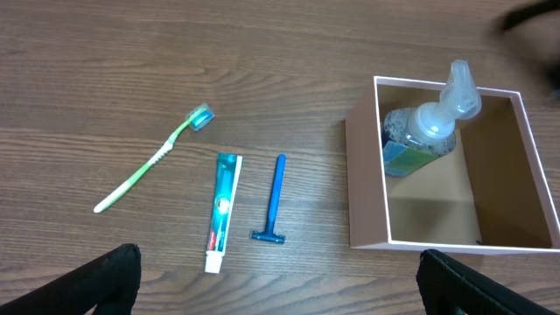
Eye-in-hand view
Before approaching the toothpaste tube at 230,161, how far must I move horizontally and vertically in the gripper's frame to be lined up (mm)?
66 millimeters to the left / 95 millimeters down
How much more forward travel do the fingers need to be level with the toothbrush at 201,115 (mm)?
around 298 millimeters
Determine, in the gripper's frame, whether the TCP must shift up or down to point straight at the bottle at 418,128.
down
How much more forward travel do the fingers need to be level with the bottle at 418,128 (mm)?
around 205 millimeters
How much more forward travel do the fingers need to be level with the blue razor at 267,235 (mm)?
around 194 millimeters
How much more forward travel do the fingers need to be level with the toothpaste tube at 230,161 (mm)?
around 260 millimeters
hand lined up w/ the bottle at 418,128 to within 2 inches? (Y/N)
N
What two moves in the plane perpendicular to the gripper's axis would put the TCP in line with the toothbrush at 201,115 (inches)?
4.2 inches to the left / 1.7 inches down
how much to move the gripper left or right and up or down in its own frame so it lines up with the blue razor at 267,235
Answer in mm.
16 millimeters to the left / 161 millimeters down
